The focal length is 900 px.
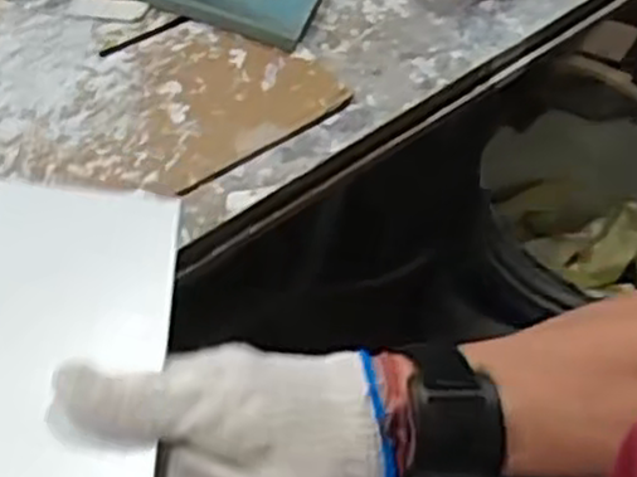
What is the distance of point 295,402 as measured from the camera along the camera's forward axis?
38.0 cm

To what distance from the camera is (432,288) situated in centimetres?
121.3

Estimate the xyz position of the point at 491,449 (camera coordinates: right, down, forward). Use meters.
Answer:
(0.065, 0.081, 0.389)

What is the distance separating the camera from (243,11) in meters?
0.58

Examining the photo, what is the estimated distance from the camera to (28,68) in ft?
1.76

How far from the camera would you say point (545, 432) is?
388 millimetres

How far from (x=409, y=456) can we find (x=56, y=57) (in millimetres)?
325

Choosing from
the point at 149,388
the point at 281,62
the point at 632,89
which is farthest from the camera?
the point at 632,89

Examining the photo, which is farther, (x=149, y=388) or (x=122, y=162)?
(x=122, y=162)

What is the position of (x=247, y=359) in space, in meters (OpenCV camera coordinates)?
(-0.032, 0.052, 0.400)

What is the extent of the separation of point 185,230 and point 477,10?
0.29 meters

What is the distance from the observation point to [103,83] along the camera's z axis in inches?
21.39

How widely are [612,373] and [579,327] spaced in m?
0.02

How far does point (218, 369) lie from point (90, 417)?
0.06 metres

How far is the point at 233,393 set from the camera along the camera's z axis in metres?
0.37

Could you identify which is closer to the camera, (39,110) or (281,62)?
(39,110)

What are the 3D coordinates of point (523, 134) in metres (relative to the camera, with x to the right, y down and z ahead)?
(0.253, -0.135, 1.192)

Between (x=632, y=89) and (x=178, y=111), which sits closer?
(x=178, y=111)

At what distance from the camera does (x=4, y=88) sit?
20.74 inches

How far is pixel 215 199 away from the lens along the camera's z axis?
1.706ft

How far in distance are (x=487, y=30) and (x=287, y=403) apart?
36.4 cm

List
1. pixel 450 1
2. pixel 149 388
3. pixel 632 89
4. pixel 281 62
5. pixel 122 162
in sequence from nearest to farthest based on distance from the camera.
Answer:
pixel 149 388
pixel 122 162
pixel 281 62
pixel 450 1
pixel 632 89

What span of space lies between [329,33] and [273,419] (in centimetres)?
32.2
